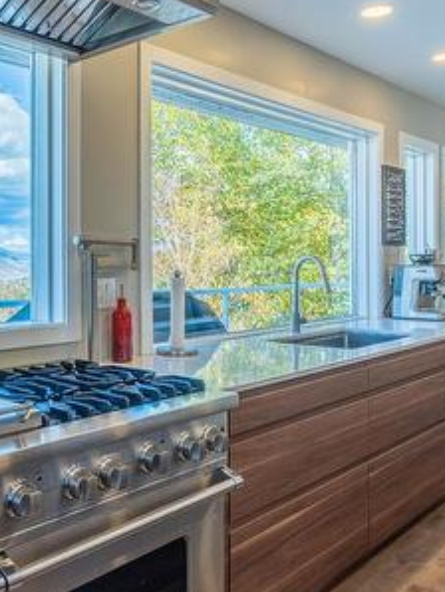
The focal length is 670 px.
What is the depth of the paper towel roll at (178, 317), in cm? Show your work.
Edges: (178, 270), (177, 354)
True size ~ 32.0 cm
Size in the image = sqrt((178 - 177)**2 + (354 - 270)**2) = 84 px
Depth = focal length * true size / size in the image = 670 * 32.0 / 84 = 255.2 cm
